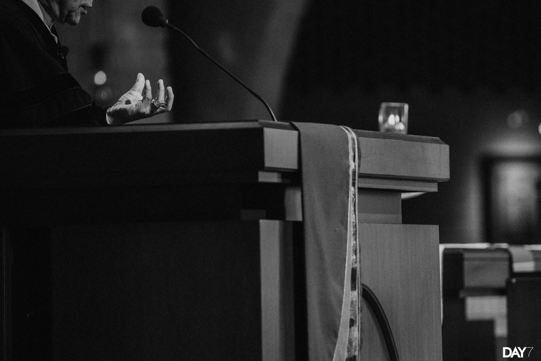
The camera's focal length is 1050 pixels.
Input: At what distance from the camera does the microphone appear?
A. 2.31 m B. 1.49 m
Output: A
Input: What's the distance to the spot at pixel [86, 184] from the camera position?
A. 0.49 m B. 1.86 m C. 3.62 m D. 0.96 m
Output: B
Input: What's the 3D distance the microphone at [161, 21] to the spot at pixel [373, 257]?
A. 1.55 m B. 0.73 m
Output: B
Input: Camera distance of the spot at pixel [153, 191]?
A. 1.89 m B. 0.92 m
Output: A
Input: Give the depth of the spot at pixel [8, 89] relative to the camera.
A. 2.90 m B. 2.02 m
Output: B
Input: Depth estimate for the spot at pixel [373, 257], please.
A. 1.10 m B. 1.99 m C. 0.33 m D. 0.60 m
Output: B
